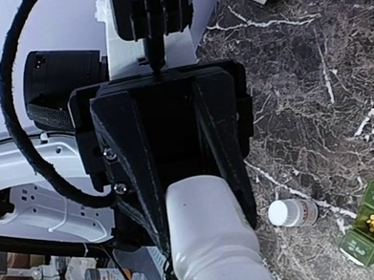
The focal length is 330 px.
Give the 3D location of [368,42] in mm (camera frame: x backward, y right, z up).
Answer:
(-341, 218, 118)

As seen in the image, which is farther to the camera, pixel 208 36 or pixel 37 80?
pixel 208 36

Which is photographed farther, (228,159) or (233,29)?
(233,29)

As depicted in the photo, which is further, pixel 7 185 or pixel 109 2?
pixel 7 185

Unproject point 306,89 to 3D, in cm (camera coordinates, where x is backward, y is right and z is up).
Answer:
(-41.5, 16.0, 6.8)

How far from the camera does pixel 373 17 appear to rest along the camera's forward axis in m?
0.336

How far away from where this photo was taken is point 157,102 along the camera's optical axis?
16.2 centimetres

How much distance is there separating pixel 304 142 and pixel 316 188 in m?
0.064

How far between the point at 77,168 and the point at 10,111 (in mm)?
186

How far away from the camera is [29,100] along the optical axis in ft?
0.730

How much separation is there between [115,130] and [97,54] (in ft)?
0.402

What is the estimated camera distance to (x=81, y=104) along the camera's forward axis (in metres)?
0.174

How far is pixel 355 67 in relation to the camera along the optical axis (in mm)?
354

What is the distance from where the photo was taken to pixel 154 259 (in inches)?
26.17

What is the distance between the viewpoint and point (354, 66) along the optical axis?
0.355m

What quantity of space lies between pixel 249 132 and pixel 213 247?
0.119 metres

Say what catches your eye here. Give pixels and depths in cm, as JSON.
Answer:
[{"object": "white spare bottle", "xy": [290, 211], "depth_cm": 34.1}]

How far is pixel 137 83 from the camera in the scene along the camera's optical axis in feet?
0.536
